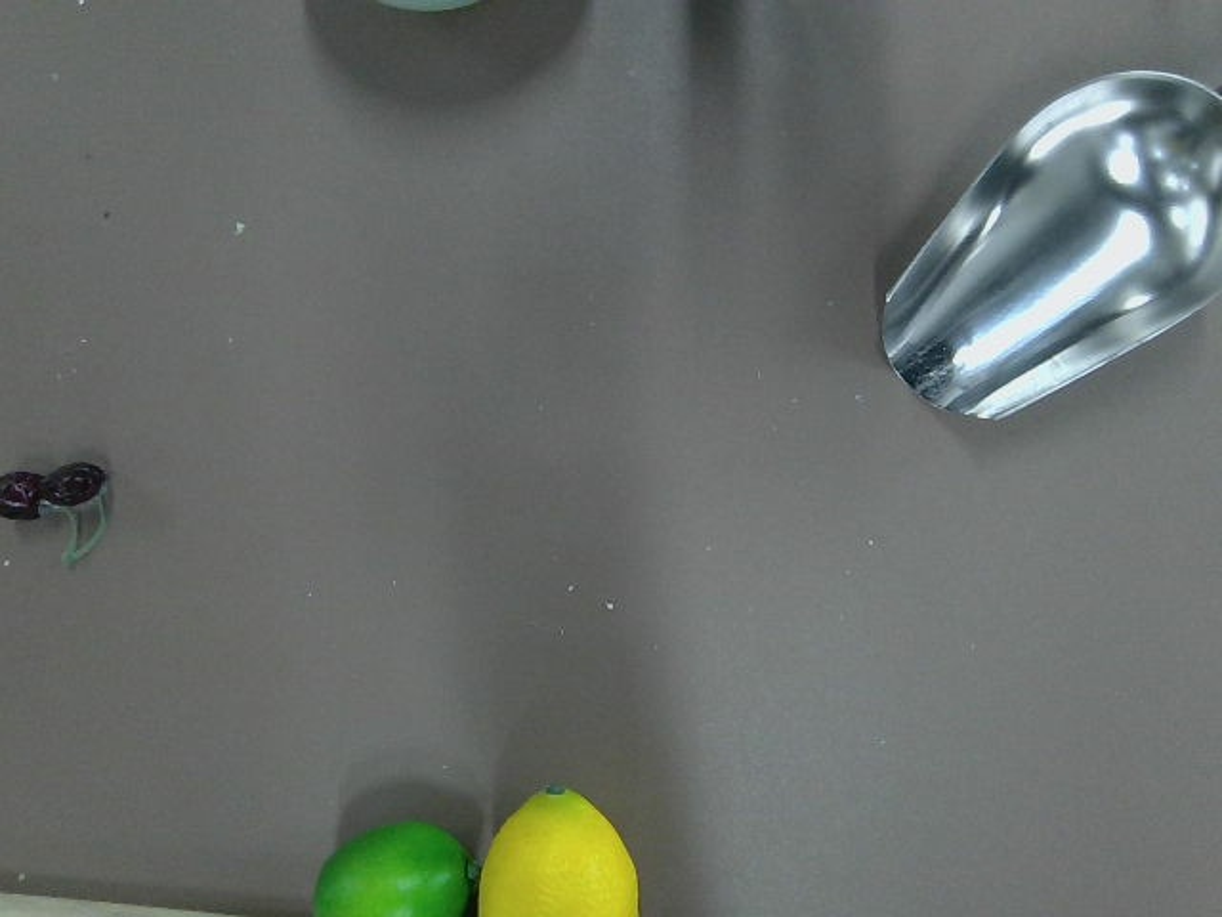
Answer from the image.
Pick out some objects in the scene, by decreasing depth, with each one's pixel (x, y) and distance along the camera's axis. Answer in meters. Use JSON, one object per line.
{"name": "dark red cherry", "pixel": [20, 491], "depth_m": 0.406}
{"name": "dark red cherry", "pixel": [73, 484], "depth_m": 0.405}
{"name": "green lime", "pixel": [411, 868], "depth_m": 0.366}
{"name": "yellow lemon", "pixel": [556, 854], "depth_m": 0.350}
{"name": "metal scoop", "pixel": [1096, 230], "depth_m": 0.346}

